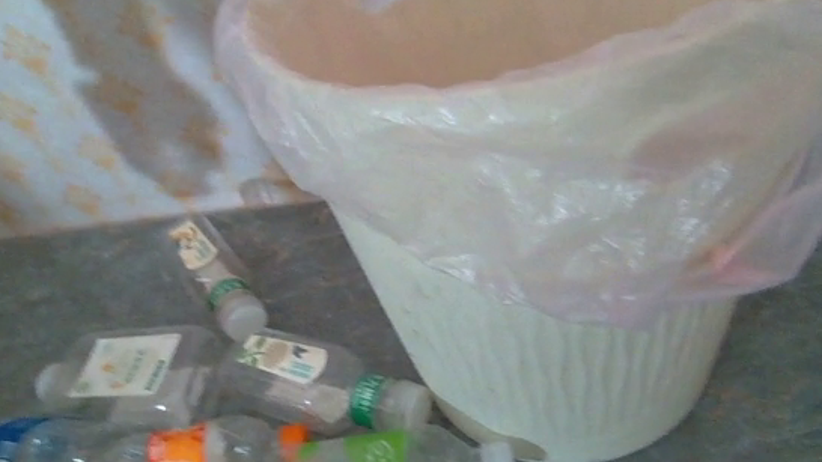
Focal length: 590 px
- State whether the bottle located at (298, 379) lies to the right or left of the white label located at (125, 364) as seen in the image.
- Right
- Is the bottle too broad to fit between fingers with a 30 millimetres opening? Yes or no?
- Yes
